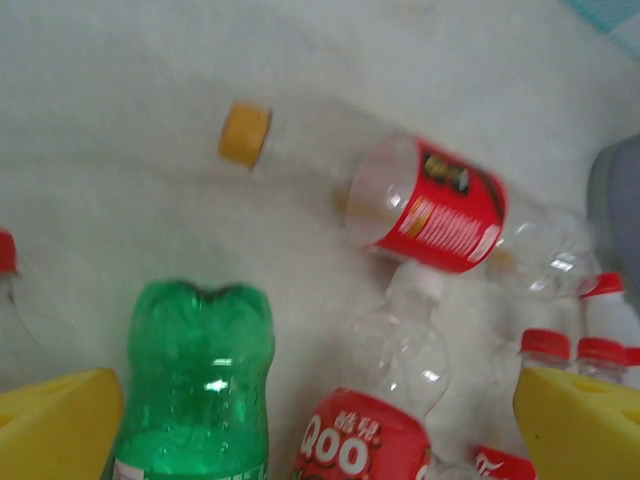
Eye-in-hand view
Depth check: which is nearer the camera, pixel (540, 436) or pixel (30, 103)?

Pixel (540, 436).

what is distance of pixel (483, 183) to the camera
Give it in meters.

0.213 m.

How far does pixel (620, 190) lie from the point of view of this shot in meters?

0.358 m.

